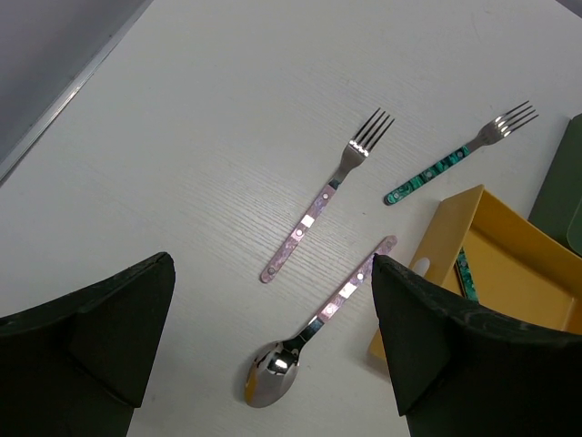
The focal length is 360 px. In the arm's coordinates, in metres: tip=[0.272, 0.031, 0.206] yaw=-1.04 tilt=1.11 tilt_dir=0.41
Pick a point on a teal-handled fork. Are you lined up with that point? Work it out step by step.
Teal-handled fork: pixel (520, 116)
Going straight down, the gripper lands at: (234, 282)
Gap right in the picture: about 0.339 m
Gap up in the picture: about 0.201 m
Picture right, in the arm's axes = (cos(yaw), sin(yaw)) = (cos(-1.04), sin(-1.04)) = (0.506, -0.862)
Picture up, in the arm's axes = (-sin(yaw), cos(yaw)) = (0.862, 0.506)
Move = gap right * picture right + gap up * picture up = 0.339 * (0.506, -0.862) + 0.201 * (0.862, 0.506) = (0.345, -0.191) m
Target = tip + move = (0.272, 0.031) + (0.345, -0.191) = (0.617, -0.160) m
Length of the move = sqrt(0.345^2 + (-0.191)^2) = 0.394 m
Lined up (within 0.02 m)? 0.394 >= 0.02, so no
